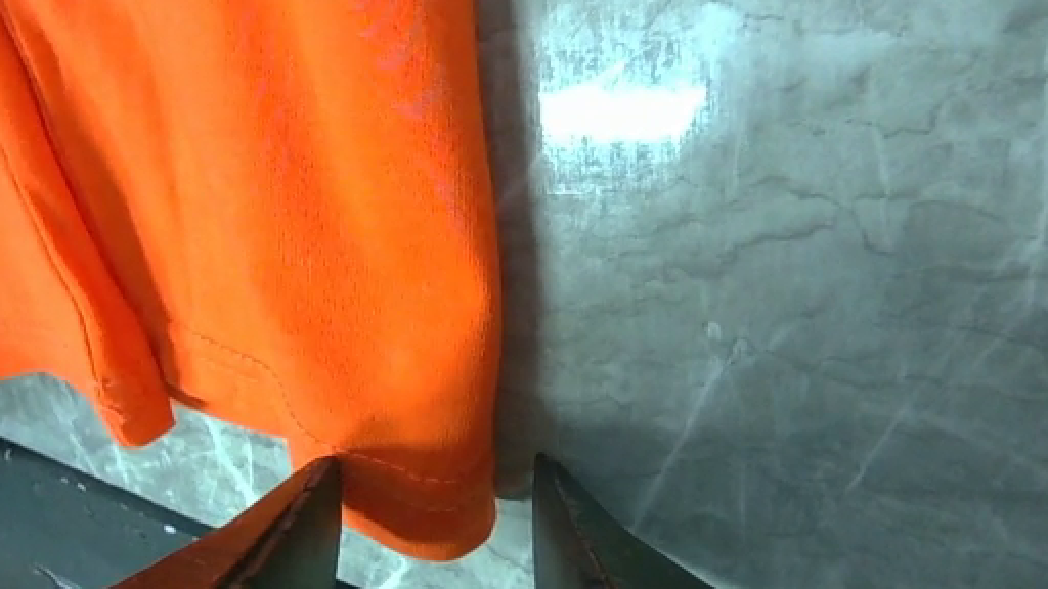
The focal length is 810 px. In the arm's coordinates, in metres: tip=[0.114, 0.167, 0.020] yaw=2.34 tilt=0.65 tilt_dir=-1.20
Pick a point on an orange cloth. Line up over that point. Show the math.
Orange cloth: pixel (156, 136)
Where the gripper would land: (434, 476)
Offset right in the image ≈ -0.066 m
Offset up in the image ≈ 0.051 m
Image right, in the arm's axes = (cos(yaw), sin(yaw)) = (cos(2.34), sin(2.34)) = (-0.696, 0.718)
Image up, in the arm's axes = (-sin(yaw), cos(yaw)) = (-0.718, -0.696)
Move = offset right · image right + offset up · image up = -0.066 · (-0.696, 0.718) + 0.051 · (-0.718, -0.696) = (0.009, -0.083) m
New position = tip + move = (0.114, 0.167) + (0.009, -0.083) = (0.123, 0.084) m
Length of the move = √(0.009² + (-0.083)²) = 0.083 m
Lined up before moving (within 0.02 m)? 0.083 ≥ 0.02, so no
